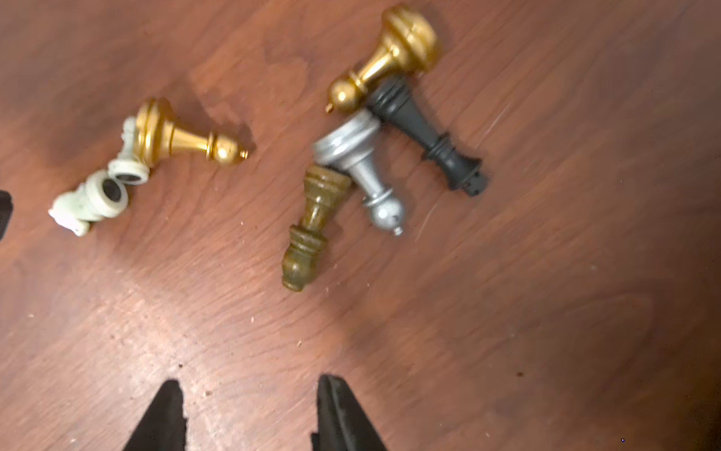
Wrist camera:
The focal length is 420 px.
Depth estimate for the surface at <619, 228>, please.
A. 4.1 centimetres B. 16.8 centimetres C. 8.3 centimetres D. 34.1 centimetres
B
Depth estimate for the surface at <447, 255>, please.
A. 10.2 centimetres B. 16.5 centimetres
B
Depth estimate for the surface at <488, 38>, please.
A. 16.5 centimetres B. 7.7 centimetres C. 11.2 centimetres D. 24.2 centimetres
A
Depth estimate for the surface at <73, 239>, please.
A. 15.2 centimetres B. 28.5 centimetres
A
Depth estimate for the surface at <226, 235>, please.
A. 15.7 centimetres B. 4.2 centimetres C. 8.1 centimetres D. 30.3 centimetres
A
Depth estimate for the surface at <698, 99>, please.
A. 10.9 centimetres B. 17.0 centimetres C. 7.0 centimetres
B
